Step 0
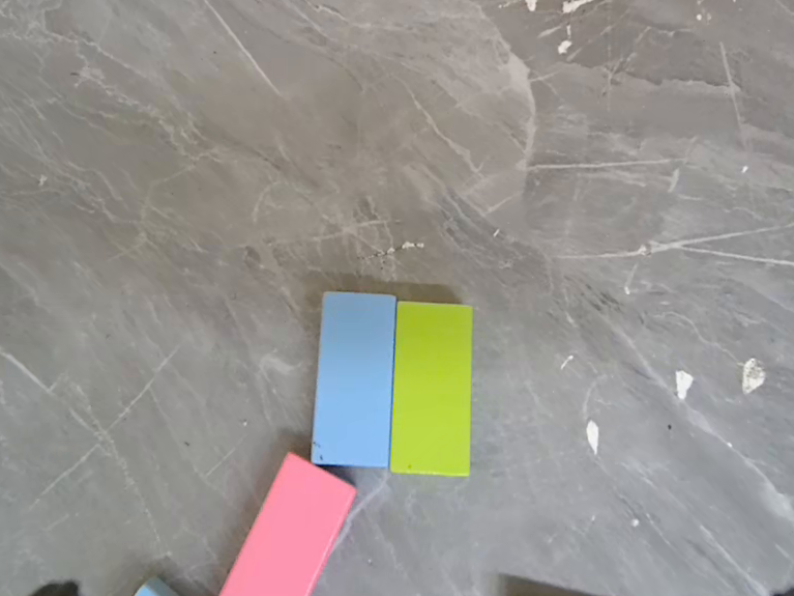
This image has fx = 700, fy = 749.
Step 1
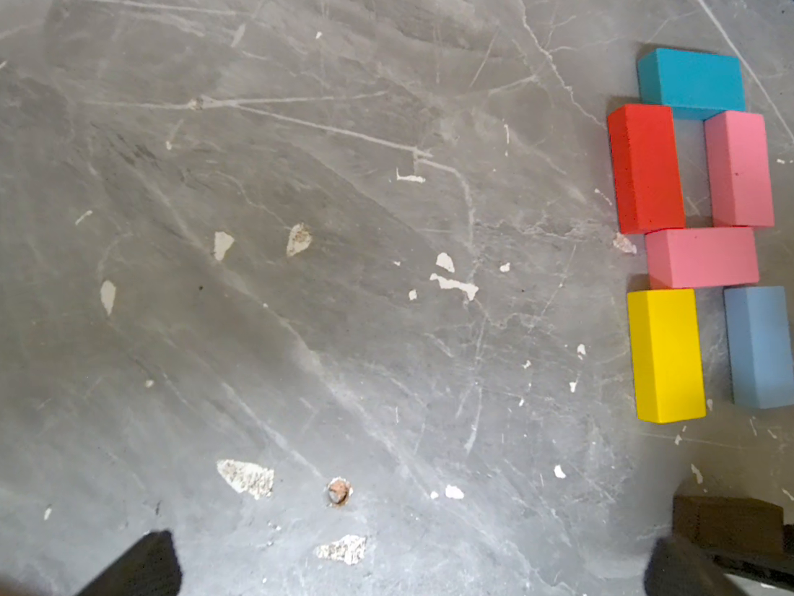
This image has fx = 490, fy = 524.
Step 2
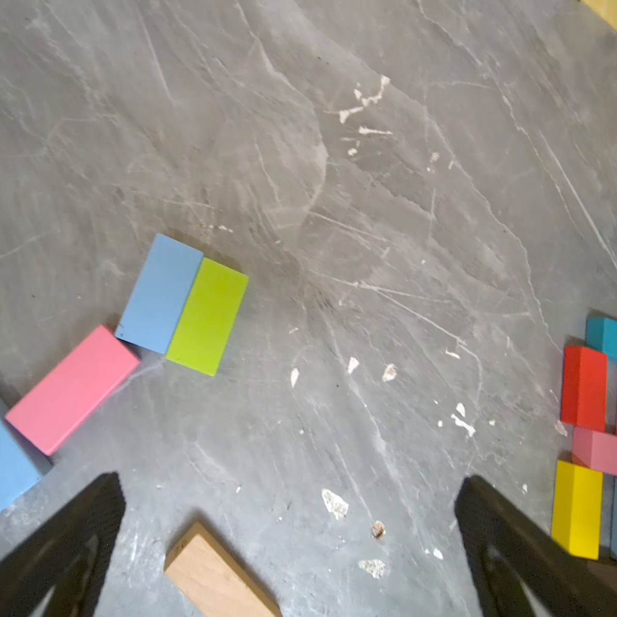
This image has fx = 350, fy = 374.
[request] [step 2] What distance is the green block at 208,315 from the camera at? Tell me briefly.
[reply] 20.5 cm.
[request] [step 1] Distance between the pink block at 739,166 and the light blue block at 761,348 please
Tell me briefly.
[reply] Roughly 9.3 cm in a straight line.
